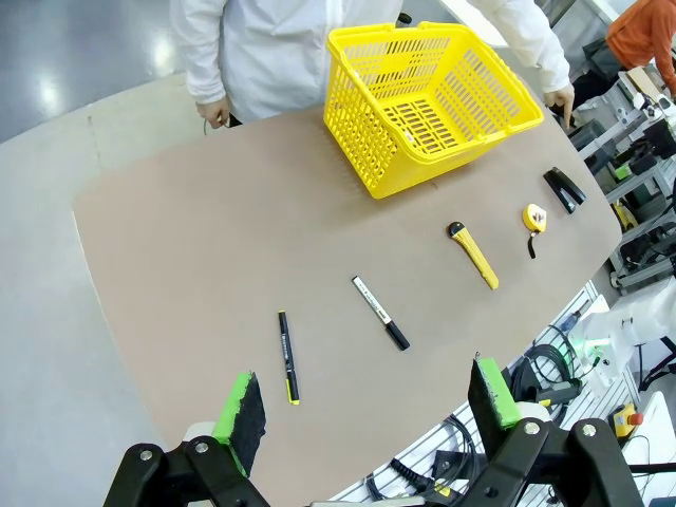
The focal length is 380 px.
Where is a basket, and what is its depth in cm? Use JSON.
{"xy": [424, 97], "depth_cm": 77.7}
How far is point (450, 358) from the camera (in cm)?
59.6
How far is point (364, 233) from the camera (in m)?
0.63
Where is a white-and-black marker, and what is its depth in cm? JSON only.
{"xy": [391, 326], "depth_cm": 57.6}
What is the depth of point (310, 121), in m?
0.67
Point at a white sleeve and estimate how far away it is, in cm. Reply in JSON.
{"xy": [195, 18], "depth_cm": 52.4}
